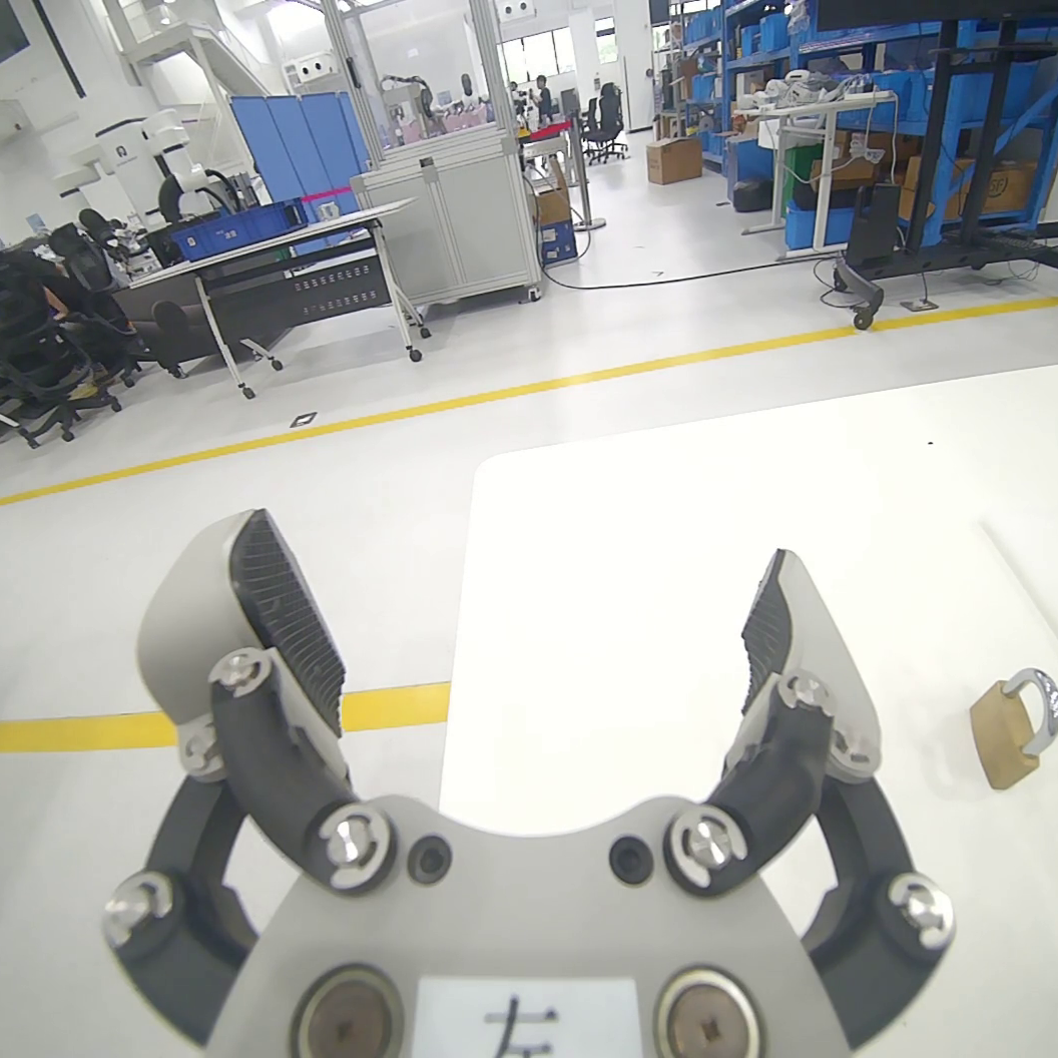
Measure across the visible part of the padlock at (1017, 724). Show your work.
Physical span ≈ 4.1 cm
Edges: (998, 683), (1038, 767)
Span in the image = √((1038 − 998)² + (767 − 683)²) = 93 px
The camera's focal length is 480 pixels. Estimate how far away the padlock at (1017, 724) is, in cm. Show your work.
Depth = focal length × physical span ÷ span in the image = 480 × 4.1 ÷ 93 = 21.2 cm
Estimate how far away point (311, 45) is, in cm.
595.1
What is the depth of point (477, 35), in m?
2.318
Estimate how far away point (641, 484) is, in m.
0.429
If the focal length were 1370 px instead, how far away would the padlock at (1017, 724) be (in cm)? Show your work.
Depth = focal length × physical span ÷ span in the image = 1370 × 4.1 ÷ 93 = 60.4 cm
